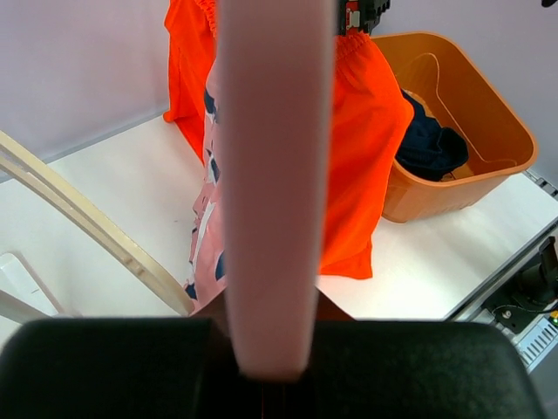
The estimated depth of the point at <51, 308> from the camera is 54.9 cm.
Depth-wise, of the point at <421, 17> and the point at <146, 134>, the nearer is the point at <146, 134>.
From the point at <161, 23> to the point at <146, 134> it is 23.2 cm.
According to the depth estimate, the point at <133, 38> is 65.0 cm from the camera.
